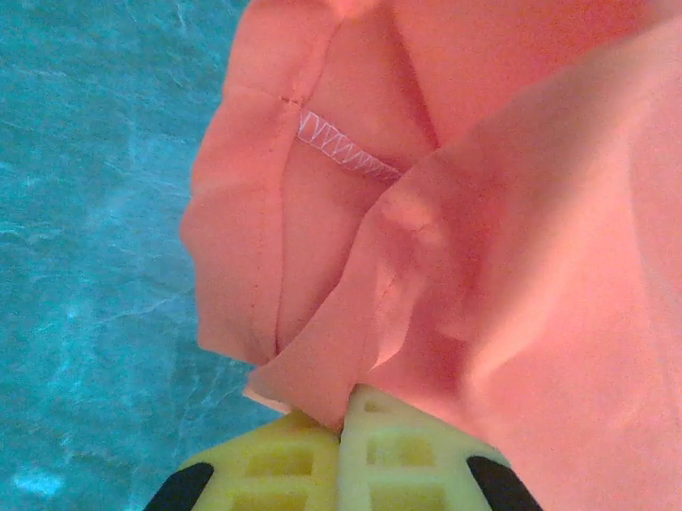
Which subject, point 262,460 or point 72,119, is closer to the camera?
point 262,460

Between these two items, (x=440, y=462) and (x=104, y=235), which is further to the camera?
(x=104, y=235)

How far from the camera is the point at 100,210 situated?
7.24 inches

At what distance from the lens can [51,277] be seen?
17.7 cm

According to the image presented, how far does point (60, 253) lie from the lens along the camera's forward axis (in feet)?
0.59

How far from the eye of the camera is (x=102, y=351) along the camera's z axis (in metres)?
0.18

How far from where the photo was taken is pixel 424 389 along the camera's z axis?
15.0 centimetres

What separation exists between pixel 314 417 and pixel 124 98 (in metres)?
0.18

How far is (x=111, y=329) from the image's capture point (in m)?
0.18

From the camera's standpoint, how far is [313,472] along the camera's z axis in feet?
0.21

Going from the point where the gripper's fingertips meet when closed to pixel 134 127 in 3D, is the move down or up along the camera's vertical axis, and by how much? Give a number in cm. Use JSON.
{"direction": "up", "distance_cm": 9.4}

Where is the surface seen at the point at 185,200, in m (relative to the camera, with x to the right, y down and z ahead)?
(-0.069, -0.026, 0.193)

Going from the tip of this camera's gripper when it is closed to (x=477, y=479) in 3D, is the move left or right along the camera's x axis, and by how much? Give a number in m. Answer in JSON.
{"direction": "right", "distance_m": 0.019}

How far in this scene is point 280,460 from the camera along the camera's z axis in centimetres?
7.2

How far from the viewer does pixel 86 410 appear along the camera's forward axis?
17.7 cm

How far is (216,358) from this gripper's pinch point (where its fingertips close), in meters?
0.11

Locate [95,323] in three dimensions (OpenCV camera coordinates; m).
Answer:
(-0.104, 0.029, 0.180)

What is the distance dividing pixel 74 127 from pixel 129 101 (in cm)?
2.6

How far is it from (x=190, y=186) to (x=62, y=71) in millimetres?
74

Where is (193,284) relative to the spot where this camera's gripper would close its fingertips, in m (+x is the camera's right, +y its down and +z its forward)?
(-0.066, -0.022, 0.098)

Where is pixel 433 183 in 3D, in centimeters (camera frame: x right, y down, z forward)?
(3.5, -2.6, 15.2)

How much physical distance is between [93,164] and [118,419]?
4.43 inches

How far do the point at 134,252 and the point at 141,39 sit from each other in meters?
0.10

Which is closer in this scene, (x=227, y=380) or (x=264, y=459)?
(x=264, y=459)
